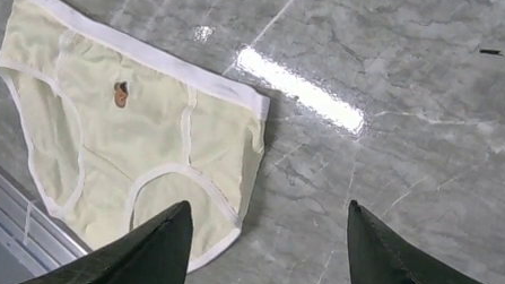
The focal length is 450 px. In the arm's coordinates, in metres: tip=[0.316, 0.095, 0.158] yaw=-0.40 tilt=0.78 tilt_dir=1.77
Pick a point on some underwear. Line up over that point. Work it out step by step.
Underwear: at (135, 131)
Going straight down, the gripper lands at: (393, 135)
Gap right in the image: about -0.216 m
Gap up in the image: about -0.016 m
Image right, in the arm's axes = (cos(yaw), sin(yaw)) = (cos(-0.40), sin(-0.40)) = (0.921, -0.389)
Image up, in the arm's axes = (-sin(yaw), cos(yaw)) = (0.389, 0.921)
Move = gap right * image right + gap up * image up = -0.216 * (0.921, -0.389) + (-0.016) * (0.389, 0.921) = (-0.205, 0.069) m
Goal = tip + move = (0.316, 0.095) + (-0.205, 0.069) = (0.111, 0.164) m
Distance to move = sqrt((-0.205)^2 + 0.069^2) = 0.216 m
Lined up already (within 0.02 m)? 0.216 >= 0.02, so no
